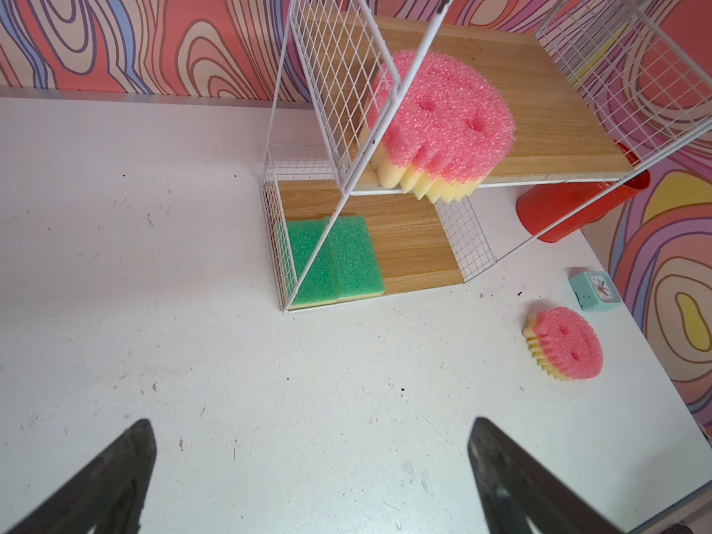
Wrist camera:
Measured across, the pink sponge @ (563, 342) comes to 10.1 centimetres.
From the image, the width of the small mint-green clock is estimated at 6.7 centimetres.
